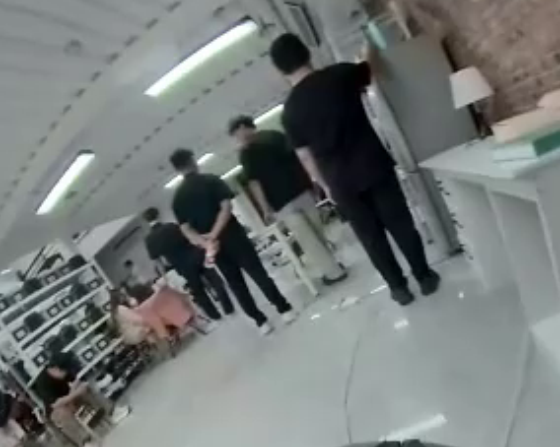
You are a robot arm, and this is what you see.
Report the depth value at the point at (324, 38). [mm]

Maybe 4006 millimetres.

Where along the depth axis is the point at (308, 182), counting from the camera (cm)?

About 288.1 centimetres.

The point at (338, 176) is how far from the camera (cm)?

169.6 centimetres, roughly.

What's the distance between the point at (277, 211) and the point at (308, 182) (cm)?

It's about 39.8 centimetres.

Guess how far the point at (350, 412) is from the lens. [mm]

The camera is 1112 millimetres from the point at (350, 412).

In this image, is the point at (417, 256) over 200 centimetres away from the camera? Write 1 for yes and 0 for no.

0

